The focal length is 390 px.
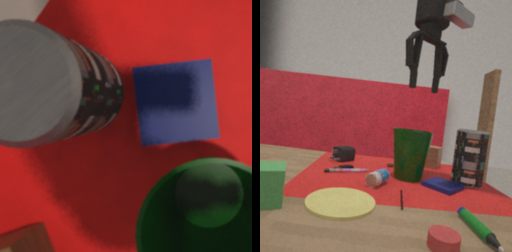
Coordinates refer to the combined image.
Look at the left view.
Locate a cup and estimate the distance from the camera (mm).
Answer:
[214,234], 301 mm

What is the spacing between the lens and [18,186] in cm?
34.5

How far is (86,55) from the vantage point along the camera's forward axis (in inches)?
9.41

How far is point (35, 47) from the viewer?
0.683 ft

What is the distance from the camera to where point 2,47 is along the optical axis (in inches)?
8.32

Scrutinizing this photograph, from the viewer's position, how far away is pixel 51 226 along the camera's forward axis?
342 millimetres

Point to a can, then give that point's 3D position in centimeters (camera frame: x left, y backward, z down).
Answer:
(33, 85), at (4.5, -20.9, -2.0)

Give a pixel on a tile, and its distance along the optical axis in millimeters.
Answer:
(175, 101), 308 millimeters

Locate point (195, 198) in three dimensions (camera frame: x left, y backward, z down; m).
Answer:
(-0.057, -0.315, 0.059)

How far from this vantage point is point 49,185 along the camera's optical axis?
0.34 metres

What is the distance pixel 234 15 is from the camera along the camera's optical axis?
30.6 cm

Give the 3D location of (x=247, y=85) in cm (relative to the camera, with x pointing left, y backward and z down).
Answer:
(-9.7, -30.6, -3.3)

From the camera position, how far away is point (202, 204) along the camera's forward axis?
314 millimetres
